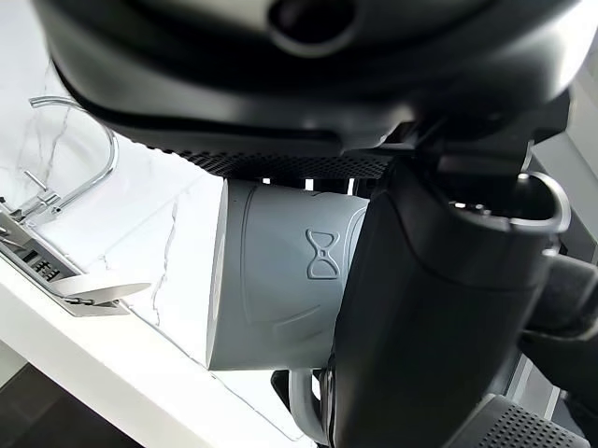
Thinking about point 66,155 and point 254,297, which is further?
point 66,155

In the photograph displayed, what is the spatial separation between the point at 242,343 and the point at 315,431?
4.9 cm

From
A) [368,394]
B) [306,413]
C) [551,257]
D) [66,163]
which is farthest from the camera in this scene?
[66,163]

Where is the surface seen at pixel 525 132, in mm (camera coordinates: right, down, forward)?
(38, -19, 51)

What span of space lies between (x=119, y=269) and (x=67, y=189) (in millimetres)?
263

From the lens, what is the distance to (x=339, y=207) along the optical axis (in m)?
0.10

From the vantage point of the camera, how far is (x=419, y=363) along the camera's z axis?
0.06 metres

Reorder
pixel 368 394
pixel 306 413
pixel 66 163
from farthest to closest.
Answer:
1. pixel 66 163
2. pixel 306 413
3. pixel 368 394

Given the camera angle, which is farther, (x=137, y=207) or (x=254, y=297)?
(x=137, y=207)

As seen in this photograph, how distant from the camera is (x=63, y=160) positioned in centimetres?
79.6

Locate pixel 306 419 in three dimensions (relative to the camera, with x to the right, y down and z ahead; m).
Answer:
(-0.003, 0.069, 0.106)

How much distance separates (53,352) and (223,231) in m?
0.35

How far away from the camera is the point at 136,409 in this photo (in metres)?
0.32

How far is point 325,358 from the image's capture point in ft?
0.30

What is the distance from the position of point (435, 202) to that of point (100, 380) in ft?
1.32

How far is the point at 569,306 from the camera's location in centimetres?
9.0

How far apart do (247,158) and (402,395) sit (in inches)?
2.79

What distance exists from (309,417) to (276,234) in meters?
0.07

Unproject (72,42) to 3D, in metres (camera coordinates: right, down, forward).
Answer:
(-0.036, -0.029, 0.042)

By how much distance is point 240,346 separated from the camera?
3.48 inches

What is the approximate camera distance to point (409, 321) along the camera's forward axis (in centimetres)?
6.1

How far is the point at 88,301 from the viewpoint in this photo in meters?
0.46
